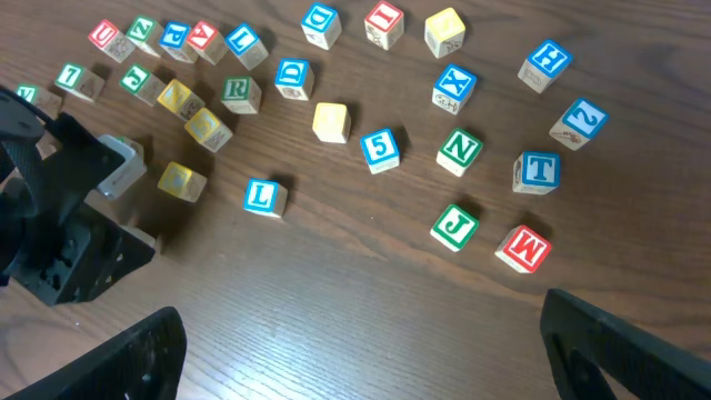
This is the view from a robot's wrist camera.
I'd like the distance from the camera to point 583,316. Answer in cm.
7.8 cm.
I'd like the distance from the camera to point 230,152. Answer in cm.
39.6 cm.
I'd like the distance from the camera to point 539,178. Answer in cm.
31.1 cm.
